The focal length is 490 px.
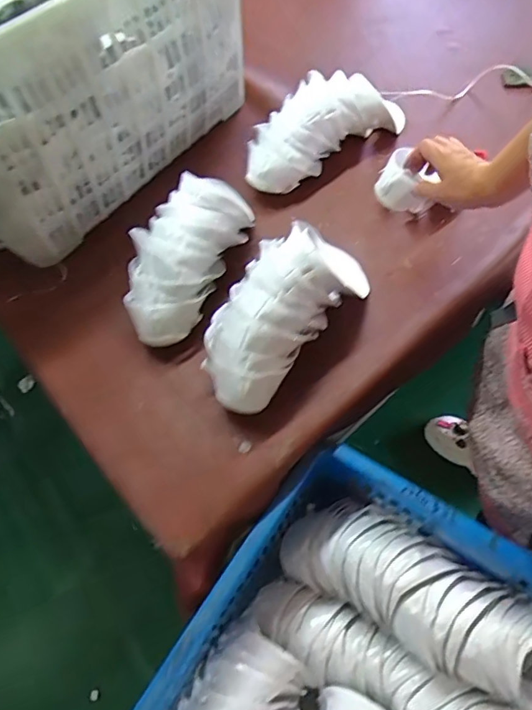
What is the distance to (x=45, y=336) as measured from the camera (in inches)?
29.85

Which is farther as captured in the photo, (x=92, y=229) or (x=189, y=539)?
(x=92, y=229)

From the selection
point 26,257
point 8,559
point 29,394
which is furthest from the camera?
point 29,394

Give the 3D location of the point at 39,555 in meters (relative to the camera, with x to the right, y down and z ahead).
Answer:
(-0.620, 0.548, 1.340)

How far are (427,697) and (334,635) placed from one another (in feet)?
0.443

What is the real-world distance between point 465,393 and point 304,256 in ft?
2.977

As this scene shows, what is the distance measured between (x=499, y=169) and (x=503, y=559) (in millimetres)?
474

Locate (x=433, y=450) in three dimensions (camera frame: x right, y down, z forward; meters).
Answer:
(0.461, 0.262, 1.342)

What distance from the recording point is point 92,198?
80.8 centimetres

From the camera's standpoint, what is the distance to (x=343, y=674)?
65.9 centimetres

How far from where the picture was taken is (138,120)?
2.586 ft

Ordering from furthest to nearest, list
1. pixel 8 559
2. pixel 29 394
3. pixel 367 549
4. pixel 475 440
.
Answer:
pixel 29 394, pixel 8 559, pixel 475 440, pixel 367 549

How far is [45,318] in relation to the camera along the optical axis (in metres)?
0.772

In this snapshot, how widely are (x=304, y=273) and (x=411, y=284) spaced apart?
19.8cm

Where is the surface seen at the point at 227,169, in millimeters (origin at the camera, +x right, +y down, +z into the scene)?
(-83, -403, 1061)

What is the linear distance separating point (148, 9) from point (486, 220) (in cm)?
60.6

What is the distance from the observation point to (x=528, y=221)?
776 mm

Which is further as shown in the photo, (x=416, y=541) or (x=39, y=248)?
(x=39, y=248)

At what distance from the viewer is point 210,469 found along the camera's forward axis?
0.611m

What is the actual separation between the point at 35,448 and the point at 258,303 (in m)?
1.112

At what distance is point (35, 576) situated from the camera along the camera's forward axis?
132.8cm

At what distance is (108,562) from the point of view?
1406 mm

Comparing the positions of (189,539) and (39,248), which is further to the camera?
(39,248)
